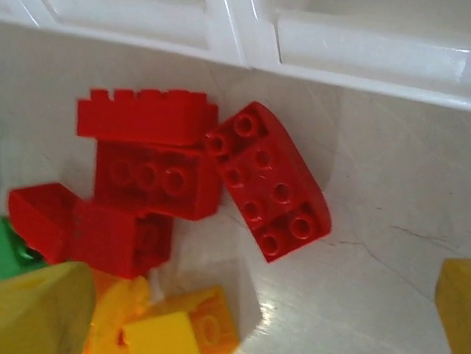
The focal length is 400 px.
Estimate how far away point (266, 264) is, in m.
0.189
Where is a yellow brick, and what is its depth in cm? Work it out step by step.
Location: (184, 334)
Edge pixels: (131, 352), (233, 323)
Apparent size = √((233 − 131)² + (352 − 323)²) = 106 px
Real size ≈ 4.9 cm
Distance from the camera = focal length × real size ÷ apparent size = 400 × 4.9 ÷ 106 = 18.5 cm
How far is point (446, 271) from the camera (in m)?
0.089
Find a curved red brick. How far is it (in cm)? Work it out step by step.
Location: (268, 181)
Edge pixels: (233, 116), (304, 244)
Apparent size = √((304 − 233)² + (244 − 116)²) = 146 px
Real size ≈ 6.2 cm
Distance from the camera = focal length × real size ÷ apparent size = 400 × 6.2 ÷ 146 = 17.0 cm
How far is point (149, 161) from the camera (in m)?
0.189
